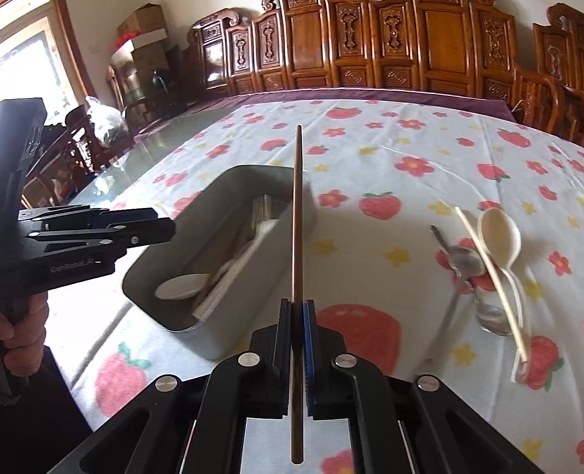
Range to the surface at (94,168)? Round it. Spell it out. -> one hundred twenty-two centimetres
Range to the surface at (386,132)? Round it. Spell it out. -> forty-three centimetres
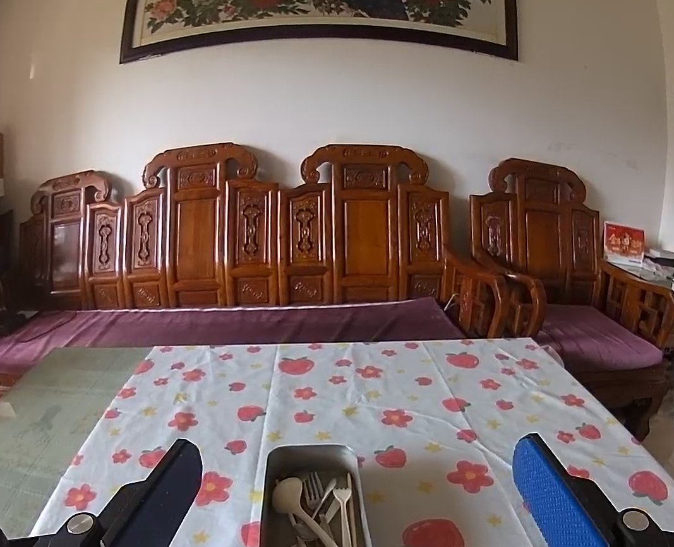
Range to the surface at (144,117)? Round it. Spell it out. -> one hundred fifty-one centimetres
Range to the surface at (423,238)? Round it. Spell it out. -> one hundred fifty-eight centimetres
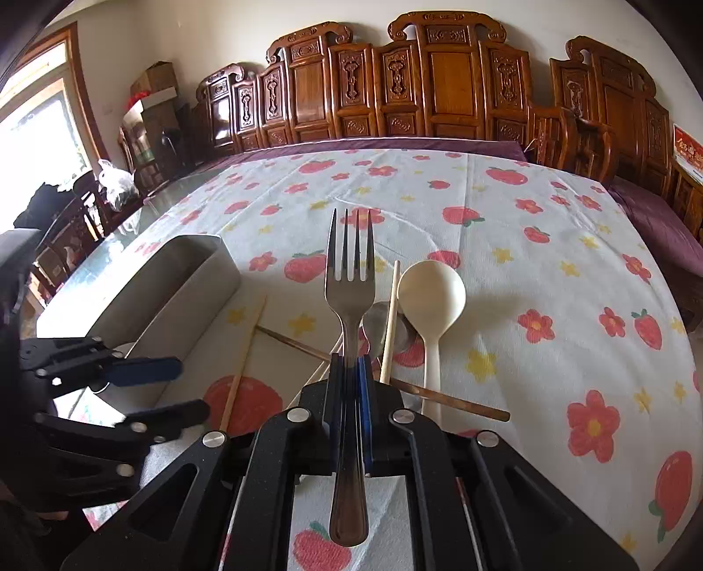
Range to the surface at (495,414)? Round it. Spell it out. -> fifteen centimetres
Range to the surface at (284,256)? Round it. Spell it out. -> thirty-one centimetres
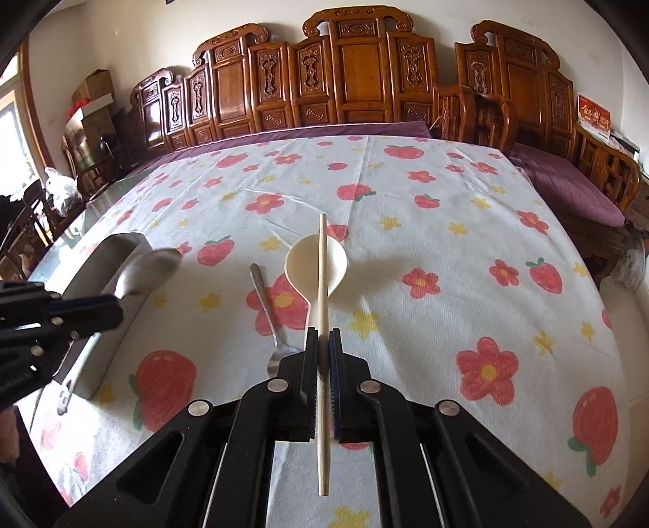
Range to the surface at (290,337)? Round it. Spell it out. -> nineteen centimetres
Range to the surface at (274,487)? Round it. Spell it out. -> eleven centimetres
